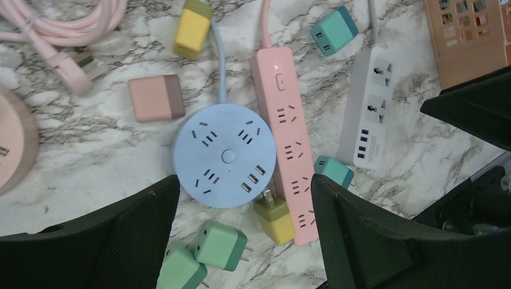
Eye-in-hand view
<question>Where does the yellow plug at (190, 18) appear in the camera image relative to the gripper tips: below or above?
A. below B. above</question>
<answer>B</answer>
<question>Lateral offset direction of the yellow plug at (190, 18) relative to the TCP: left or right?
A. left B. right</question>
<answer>A</answer>
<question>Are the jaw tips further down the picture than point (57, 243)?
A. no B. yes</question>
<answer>A</answer>
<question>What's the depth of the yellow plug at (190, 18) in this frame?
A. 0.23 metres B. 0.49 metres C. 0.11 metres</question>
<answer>A</answer>
